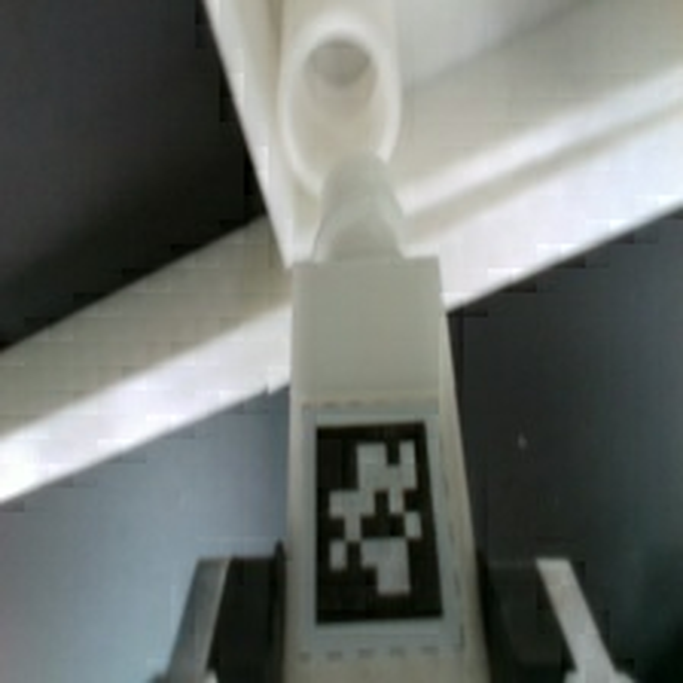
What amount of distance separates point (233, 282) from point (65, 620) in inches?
10.00

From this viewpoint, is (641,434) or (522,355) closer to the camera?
(522,355)

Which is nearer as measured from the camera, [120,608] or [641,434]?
[641,434]

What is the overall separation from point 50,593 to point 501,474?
29.2 centimetres

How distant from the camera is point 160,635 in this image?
35.1 centimetres

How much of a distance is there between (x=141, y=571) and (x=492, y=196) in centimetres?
26.2

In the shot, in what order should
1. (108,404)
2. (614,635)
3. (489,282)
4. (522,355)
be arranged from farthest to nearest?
(614,635) → (522,355) → (108,404) → (489,282)

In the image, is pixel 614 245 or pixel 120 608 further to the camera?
pixel 120 608

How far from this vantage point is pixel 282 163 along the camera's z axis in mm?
139

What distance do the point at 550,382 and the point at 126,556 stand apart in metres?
0.252

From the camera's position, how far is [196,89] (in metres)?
0.160

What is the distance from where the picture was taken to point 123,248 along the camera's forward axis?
190 mm

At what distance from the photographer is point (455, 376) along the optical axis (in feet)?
0.751

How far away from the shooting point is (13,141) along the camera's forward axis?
6.62 inches

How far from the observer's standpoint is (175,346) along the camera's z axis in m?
0.176

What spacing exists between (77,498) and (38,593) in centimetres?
8.7

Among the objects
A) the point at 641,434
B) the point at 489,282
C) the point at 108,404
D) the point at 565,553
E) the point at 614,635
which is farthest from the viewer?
the point at 614,635

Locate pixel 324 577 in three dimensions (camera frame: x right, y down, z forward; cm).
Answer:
(-0.3, 2.0, 7.2)

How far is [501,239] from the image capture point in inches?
5.93

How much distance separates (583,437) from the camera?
0.253 metres

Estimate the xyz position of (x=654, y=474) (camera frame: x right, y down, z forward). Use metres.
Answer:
(0.171, 0.043, 0.269)

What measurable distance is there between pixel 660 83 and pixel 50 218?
20.4 centimetres

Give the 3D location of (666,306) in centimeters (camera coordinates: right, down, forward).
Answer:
(13.9, -0.7, 21.1)
